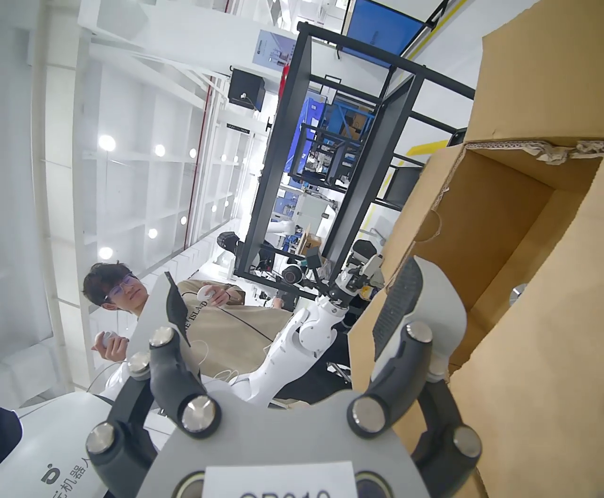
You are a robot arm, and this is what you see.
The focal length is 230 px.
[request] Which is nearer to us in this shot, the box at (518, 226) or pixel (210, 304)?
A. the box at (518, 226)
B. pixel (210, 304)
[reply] A. the box at (518, 226)
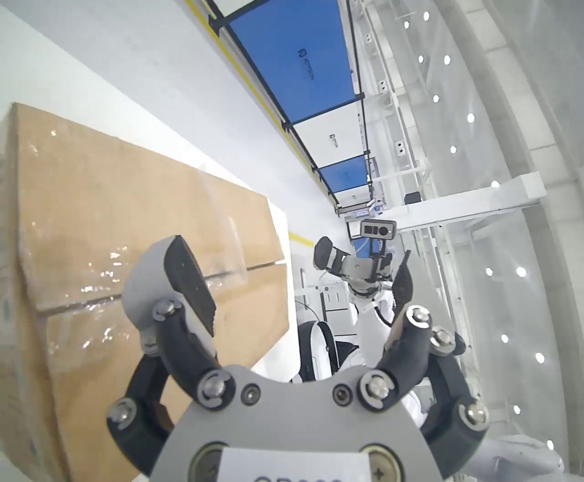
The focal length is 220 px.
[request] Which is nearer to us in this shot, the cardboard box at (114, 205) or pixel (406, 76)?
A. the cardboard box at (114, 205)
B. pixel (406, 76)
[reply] A. the cardboard box at (114, 205)
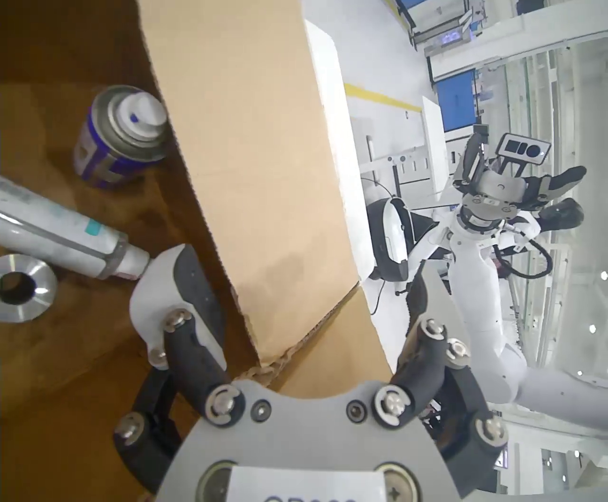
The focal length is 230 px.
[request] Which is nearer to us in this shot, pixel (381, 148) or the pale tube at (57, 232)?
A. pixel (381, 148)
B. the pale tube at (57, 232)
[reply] B. the pale tube at (57, 232)
